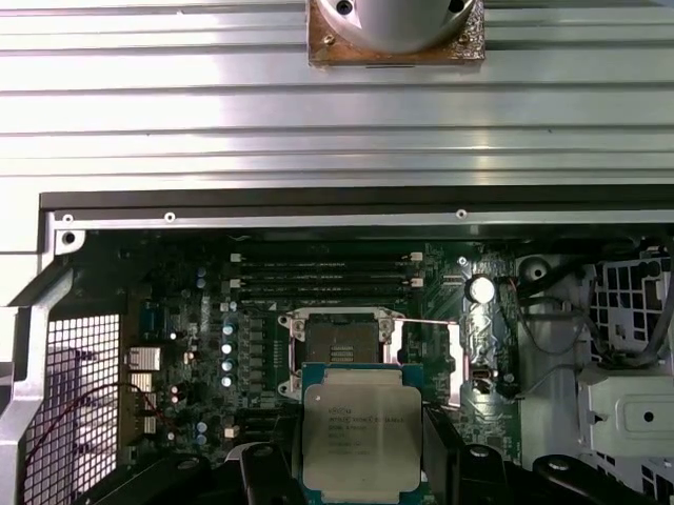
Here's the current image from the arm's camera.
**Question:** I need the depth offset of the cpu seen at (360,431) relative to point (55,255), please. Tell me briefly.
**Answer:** Depth difference is -2.1 inches.

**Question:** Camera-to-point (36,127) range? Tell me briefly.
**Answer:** That's 14.7 inches.

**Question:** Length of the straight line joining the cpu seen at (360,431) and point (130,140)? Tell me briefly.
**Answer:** Roughly 13.5 inches.

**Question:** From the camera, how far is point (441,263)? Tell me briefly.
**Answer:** It's 13.5 inches away.

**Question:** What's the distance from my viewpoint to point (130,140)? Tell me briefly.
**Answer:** Looks like 14.7 inches.

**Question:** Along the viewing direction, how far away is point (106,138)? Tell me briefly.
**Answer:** 14.7 inches from the camera.

